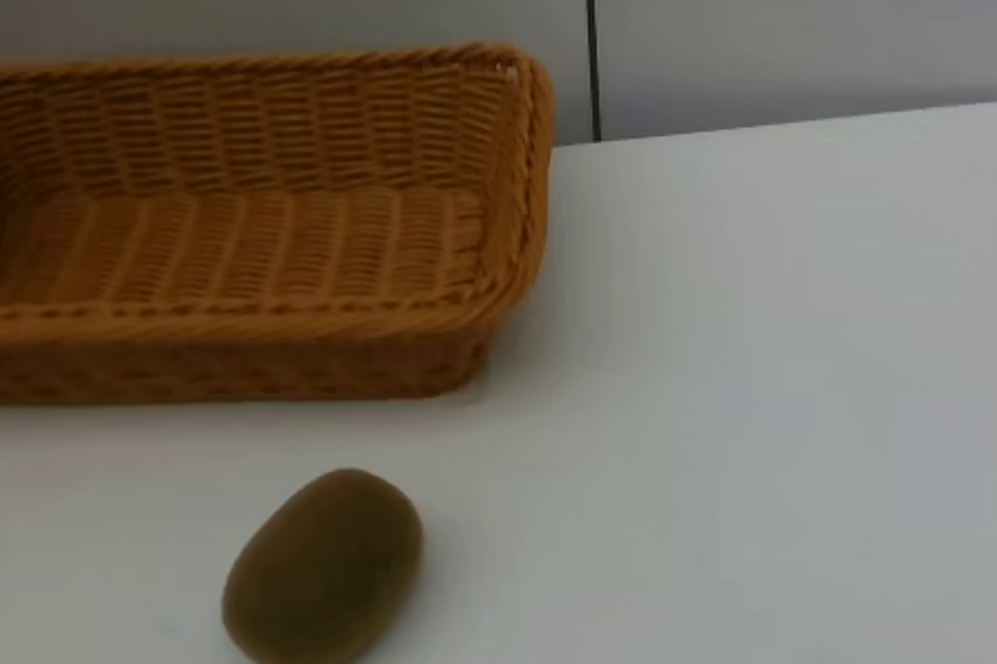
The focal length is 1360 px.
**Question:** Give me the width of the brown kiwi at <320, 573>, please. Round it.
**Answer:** 0.08 m.

